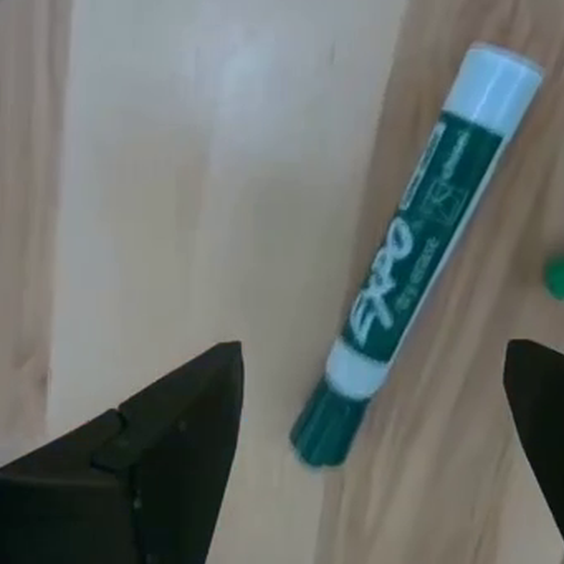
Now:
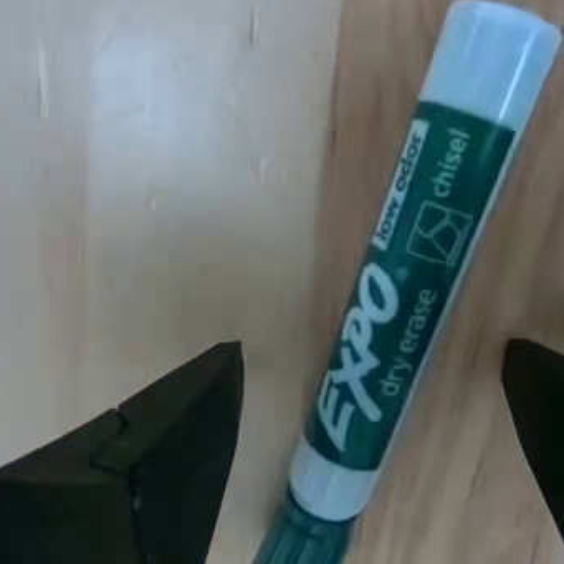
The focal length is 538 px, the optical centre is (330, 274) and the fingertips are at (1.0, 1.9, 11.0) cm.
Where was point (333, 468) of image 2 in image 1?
[356, 359]
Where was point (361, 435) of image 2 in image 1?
[378, 337]
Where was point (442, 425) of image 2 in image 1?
[442, 342]
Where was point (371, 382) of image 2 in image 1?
[388, 299]
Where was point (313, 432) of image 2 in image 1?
[345, 332]
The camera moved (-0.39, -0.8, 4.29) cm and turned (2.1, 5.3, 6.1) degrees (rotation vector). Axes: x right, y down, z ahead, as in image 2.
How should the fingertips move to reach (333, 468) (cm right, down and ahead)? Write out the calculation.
In image 1: (356, 359)
Lens distortion: small
Corrected for the turn = (356, 359) rotated by (-2.1, -5.3, -6.1) degrees = (316, 379)
Shift in y = 379 - 468 = -89 px
Pixels from centre = 379 - 274 = 105 px
Depth = (focal length · move down - pixels from centre · move ahead) / shift = (538 · (-0.8) - 105 · 4.29) / (-89) = (-430.4 - 450.45) / (-89) = -880.85 / (-89) = 9.9 cm
Right of the camera = (x - centre x) · depth / focal length = (333 - 330) · 9.9 / 538 = 0.1 cm
Down from the camera = (y - centre y) · depth / focal length = (468 - 274) · 9.9 / 538 = 3.6 cm
Offset = (right, down, depth) - fingertips = (0.1, 3.6, 9.9) - (1.0, 1.9, 11.0) = (-0.9, 1.7, -1.1) cm
Would closing now pinch that exact spot? maybe
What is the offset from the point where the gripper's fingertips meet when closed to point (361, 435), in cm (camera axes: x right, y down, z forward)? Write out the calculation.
In image 1: (378, 337)
Lens distortion: small
Corrected for the turn = (378, 337) rotated by (-2.1, -5.3, -6.1) degrees = (336, 354)
Shift in y = 354 - 435 = -81 px
Pixels from centre = 354 - 274 = 80 px
Depth = (focal length · move down - pixels from centre · move ahead) / shift = (538 · (-0.8) - 80 · 4.29) / (-81) = (-430.4 - 343.2) / (-81) = -773.6 / (-81) = 9.6 cm
Right of the camera = (x - centre x) · depth / focal length = (361 - 330) · 9.6 / 538 = 0.6 cm
Down from the camera = (y - centre y) · depth / focal length = (435 - 274) · 9.6 / 538 = 2.9 cm
Offset = (right, down, depth) - fingertips = (0.6, 2.9, 9.6) - (1.0, 1.9, 11.0) = (-0.4, 1.0, -1.4) cm
Would closing now pinch that exact spot? yes
